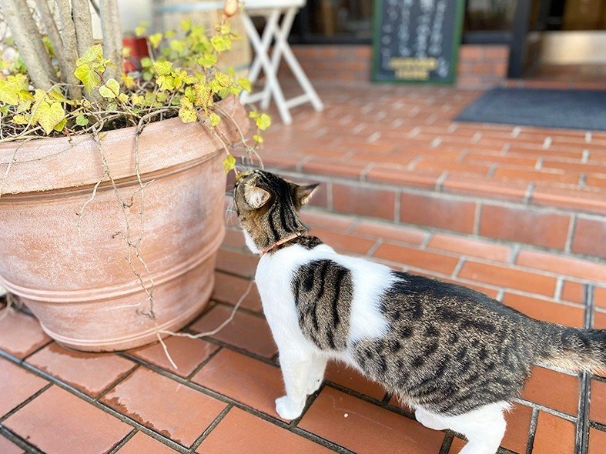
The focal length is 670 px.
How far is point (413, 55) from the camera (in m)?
2.422
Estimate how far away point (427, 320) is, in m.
0.906
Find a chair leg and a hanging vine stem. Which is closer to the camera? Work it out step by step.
Chair leg: at (268, 67), depth ≈ 205.0 cm
Hanging vine stem: at (127, 228), depth ≈ 103.3 cm
Compare the depths: 103.3 < 205.0
Closer to the camera: hanging vine stem
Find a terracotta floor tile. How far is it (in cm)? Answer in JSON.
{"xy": [164, 405], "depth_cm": 107.5}
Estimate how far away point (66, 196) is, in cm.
100.3
